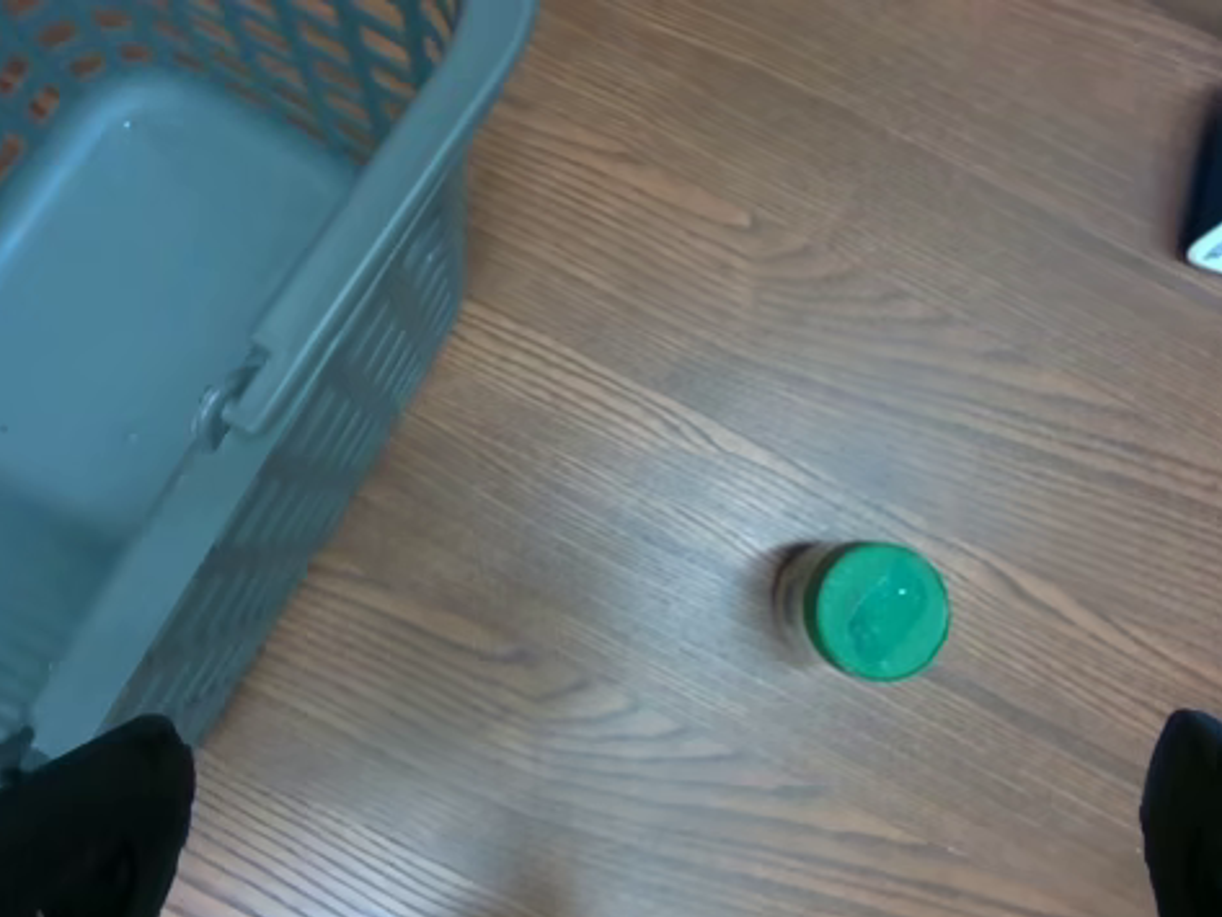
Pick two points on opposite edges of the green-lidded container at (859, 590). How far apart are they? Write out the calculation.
Physical size ≈ 6.3 cm
Edges: (862, 543), (862, 678)
Apparent size = 678 − 543 = 135 px
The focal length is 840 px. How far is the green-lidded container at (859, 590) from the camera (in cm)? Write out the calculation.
Depth = focal length × physical size ÷ apparent size = 840 × 6.3 ÷ 135 = 39.2 cm
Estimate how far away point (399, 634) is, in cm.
45.7
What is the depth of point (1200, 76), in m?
0.53
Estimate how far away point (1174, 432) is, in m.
0.51
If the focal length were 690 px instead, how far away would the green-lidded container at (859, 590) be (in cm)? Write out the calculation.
Depth = focal length × physical size ÷ apparent size = 690 × 6.3 ÷ 135 = 32.2 cm
